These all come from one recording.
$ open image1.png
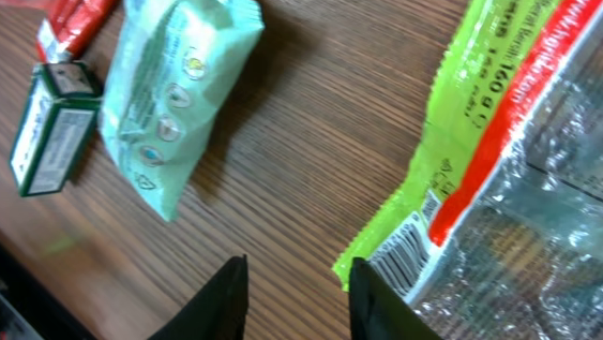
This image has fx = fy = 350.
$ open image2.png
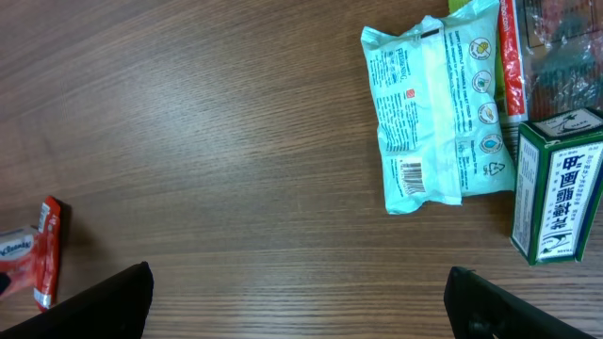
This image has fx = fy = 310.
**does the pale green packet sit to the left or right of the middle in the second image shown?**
right

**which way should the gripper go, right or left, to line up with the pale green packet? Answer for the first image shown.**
left

